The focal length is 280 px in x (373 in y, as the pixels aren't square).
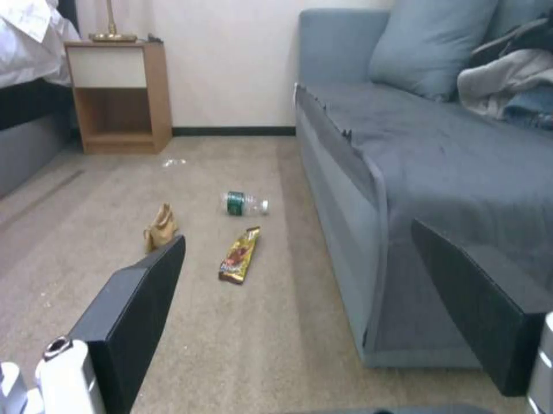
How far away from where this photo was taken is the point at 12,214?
1033 millimetres

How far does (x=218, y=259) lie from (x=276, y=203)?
1.191 ft

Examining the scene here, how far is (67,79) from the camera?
1448 millimetres

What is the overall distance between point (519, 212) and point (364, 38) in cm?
138.9

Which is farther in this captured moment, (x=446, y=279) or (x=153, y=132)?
(x=153, y=132)

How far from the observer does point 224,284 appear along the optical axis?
747 mm

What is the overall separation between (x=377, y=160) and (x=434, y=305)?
0.617ft

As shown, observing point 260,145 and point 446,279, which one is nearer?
point 446,279

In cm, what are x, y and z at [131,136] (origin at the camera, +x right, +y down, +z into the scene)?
(-82.0, -28.7, 159.9)

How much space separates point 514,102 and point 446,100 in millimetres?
286

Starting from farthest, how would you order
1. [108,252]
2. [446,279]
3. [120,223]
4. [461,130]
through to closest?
[120,223] → [108,252] → [461,130] → [446,279]

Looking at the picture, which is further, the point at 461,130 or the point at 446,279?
the point at 461,130

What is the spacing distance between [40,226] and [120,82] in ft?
2.372

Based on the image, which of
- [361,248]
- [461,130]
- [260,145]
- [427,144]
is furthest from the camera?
[260,145]

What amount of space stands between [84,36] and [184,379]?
1801mm

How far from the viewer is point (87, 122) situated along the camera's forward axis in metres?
1.547

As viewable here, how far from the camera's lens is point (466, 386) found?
0.523 meters

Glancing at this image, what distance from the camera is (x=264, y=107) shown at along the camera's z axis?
1864 millimetres

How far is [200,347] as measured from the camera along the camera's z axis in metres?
0.594

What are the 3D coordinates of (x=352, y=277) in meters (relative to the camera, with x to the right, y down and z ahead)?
(0.144, 0.104, 0.534)

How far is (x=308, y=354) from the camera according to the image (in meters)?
0.581

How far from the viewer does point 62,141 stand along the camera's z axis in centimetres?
158.5

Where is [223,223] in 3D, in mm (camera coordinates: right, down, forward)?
(-186, 53, 995)
